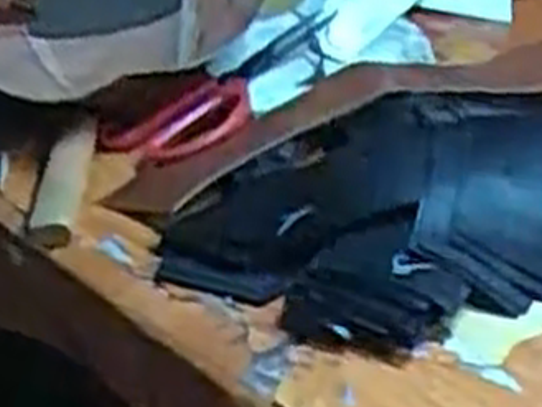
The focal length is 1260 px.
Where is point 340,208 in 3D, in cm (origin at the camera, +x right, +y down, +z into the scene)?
(3.8, 0.3, 69.4)

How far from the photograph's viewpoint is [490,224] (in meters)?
0.661

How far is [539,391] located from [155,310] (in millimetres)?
208

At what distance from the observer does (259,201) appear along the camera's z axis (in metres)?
0.731

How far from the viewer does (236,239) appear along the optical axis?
70.0cm

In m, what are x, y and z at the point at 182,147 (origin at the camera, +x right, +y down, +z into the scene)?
(-0.053, -0.035, 0.797)

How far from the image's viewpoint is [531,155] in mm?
732

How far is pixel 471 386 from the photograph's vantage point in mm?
575

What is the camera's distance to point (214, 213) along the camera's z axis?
2.422 feet

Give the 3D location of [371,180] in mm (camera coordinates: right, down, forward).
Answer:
(57, -13, 718)

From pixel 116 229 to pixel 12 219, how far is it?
80mm

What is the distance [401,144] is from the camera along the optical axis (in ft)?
2.435

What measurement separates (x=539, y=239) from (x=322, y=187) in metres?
0.139

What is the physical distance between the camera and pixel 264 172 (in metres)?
0.748

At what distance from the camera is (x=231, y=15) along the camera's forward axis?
0.915 m

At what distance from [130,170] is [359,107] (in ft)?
0.490
